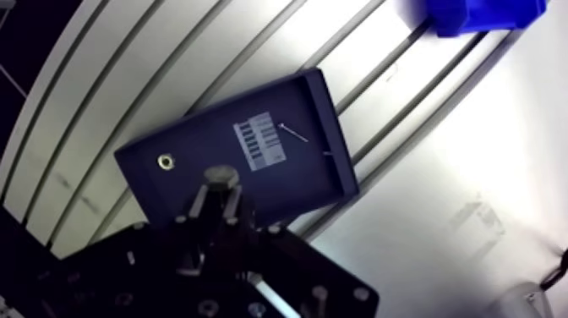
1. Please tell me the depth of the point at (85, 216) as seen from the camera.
0.343 meters, roughly.
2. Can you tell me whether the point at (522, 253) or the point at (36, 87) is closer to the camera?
I'd say the point at (36, 87).
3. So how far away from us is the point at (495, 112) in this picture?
Looks like 0.296 meters.
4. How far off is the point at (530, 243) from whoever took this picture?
Estimated at 0.362 meters.
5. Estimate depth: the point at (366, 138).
0.317 meters.
